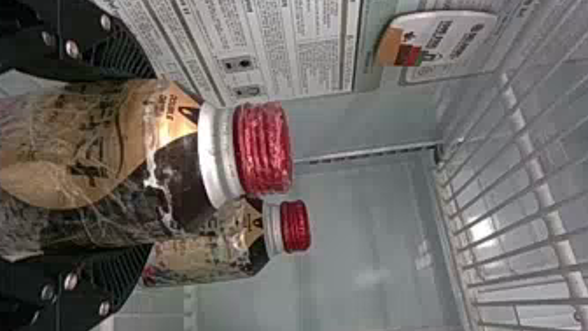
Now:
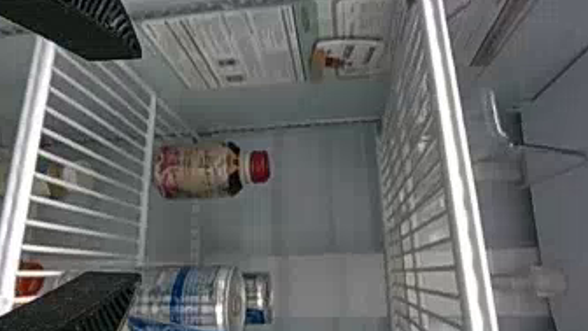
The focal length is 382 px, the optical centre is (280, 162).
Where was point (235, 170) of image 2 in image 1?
[258, 236]
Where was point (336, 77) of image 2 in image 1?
[399, 84]
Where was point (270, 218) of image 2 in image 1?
[295, 291]
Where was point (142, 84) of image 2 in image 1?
hidden
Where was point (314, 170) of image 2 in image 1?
[350, 220]
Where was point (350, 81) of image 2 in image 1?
[416, 89]
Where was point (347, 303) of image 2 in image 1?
out of view
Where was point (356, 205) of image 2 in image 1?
[415, 266]
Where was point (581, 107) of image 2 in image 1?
out of view
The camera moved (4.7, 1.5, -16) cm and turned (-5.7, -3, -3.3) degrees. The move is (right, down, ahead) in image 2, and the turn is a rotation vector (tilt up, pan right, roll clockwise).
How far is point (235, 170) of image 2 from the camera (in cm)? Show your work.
Same point in image 1: (258, 236)
Lens distortion: small
Without the rotation = (258, 236) rotated by (5.7, 3, 3.3) degrees = (275, 196)
Disparity in x = 275 - 235 = 40 px
Pixels from centre = 275 - 280 = -5 px
Depth = (focal length * move right - pixels from centre * move ahead) / disparity = (382 * 4.7 - (-5) * (-16)) / 40 = (1795.4 - 80) / 40 = 1715.4 / 40 = 42.9 cm
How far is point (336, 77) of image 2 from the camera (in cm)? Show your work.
Same point in image 1: (399, 84)
Lens distortion: small
Without the rotation = (399, 84) rotated by (5.7, 3, 3.3) degrees = (430, 50)
Disparity in x = 430 - 336 = 94 px
Pixels from centre = 430 - 280 = 150 px
Depth = (focal length * move right - pixels from centre * move ahead) / disparity = (382 * 4.7 - 150 * (-16)) / 94 = (1795.4 - (-2400)) / 94 = 4195.4 / 94 = 44.6 cm
